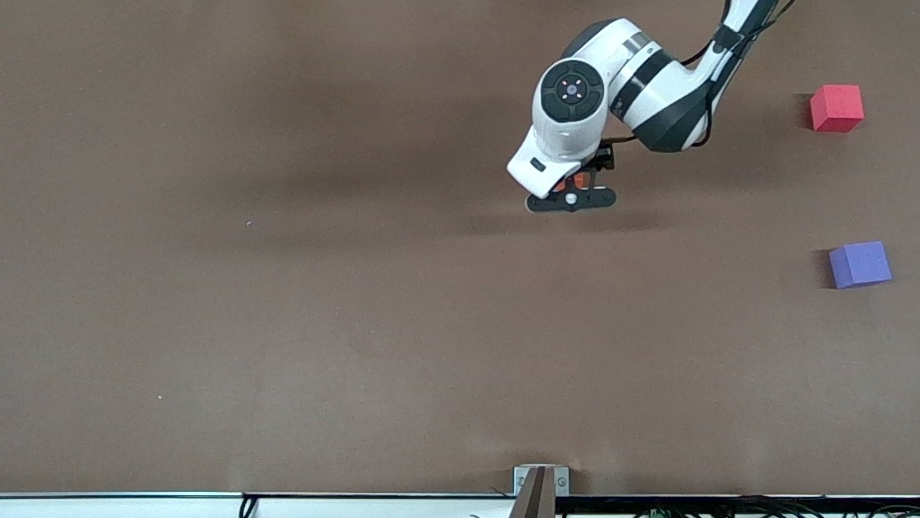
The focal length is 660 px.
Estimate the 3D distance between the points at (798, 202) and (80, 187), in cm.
123.3
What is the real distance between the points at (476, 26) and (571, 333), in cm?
58.7
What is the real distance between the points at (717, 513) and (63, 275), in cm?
109.8
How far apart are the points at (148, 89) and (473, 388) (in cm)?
80.6
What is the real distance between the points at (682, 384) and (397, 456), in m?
0.443
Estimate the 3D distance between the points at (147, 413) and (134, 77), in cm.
59.8
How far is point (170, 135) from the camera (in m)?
1.172
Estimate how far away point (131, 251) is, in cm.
109.5
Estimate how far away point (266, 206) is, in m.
1.126
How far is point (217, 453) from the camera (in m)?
0.981
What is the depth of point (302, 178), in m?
1.142
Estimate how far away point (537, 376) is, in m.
1.016
